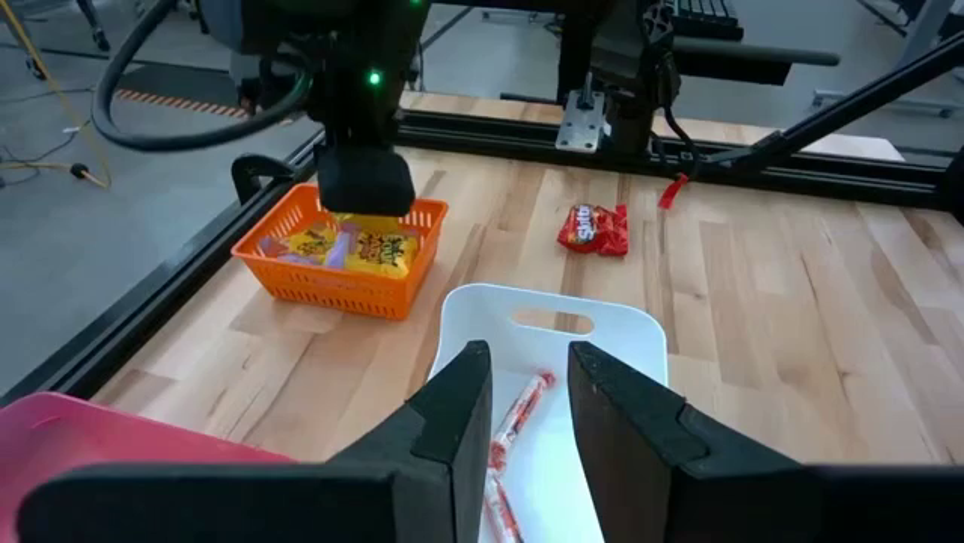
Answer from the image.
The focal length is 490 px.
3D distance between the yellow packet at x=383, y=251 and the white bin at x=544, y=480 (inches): 8.8
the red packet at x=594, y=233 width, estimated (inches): 2.5
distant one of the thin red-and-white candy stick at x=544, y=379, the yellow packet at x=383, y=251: yellow packet
